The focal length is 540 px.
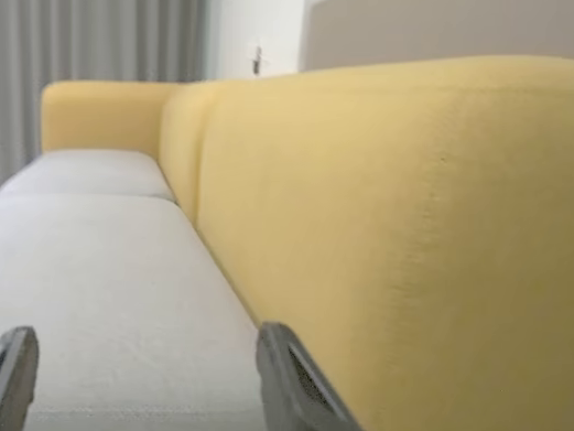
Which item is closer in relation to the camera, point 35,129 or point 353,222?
point 353,222

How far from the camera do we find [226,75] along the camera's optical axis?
2851mm

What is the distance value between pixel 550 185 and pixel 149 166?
1746 mm

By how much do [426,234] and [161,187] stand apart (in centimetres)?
130.7

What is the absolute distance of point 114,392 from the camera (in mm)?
512

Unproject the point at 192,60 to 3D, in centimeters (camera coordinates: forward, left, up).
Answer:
(352.7, 59.6, 96.9)

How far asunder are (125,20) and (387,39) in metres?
2.516

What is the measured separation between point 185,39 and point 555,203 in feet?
10.731

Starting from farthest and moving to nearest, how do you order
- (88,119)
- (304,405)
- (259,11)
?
1. (88,119)
2. (259,11)
3. (304,405)

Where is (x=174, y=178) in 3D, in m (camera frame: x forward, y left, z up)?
(1.907, 0.387, 0.136)

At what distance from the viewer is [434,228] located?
51.1 centimetres

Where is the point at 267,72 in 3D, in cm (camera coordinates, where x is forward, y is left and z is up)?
(210.2, 8.3, 51.2)

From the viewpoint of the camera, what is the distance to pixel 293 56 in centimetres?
182.6

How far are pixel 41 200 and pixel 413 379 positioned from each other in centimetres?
106.0

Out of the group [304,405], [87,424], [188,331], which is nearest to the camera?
[304,405]

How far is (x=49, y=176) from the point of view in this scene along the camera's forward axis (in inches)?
66.27

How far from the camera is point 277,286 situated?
0.771 metres

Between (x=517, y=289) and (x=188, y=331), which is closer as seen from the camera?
(x=517, y=289)

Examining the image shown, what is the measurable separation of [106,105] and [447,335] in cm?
238.9

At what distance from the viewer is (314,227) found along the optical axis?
2.195 feet

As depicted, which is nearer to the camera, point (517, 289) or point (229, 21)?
point (517, 289)

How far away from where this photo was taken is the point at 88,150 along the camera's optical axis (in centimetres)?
258.7

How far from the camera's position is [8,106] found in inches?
126.43
